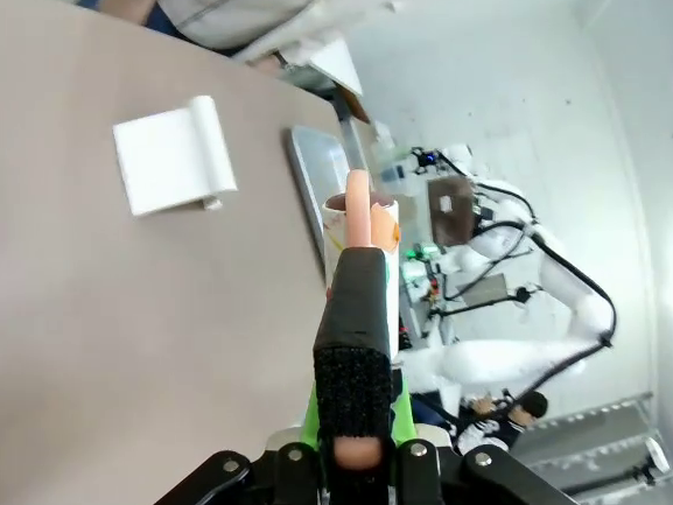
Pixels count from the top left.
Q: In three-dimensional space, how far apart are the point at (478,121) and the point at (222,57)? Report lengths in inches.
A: 132.4
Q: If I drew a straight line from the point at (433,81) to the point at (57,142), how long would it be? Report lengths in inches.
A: 149.5
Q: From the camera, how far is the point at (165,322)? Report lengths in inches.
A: 16.2
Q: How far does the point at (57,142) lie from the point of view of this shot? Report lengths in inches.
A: 12.8
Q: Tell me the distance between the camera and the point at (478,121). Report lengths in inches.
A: 140.1
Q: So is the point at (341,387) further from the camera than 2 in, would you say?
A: yes
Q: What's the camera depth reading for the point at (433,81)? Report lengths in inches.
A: 142.8
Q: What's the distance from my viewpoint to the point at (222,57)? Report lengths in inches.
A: 25.8
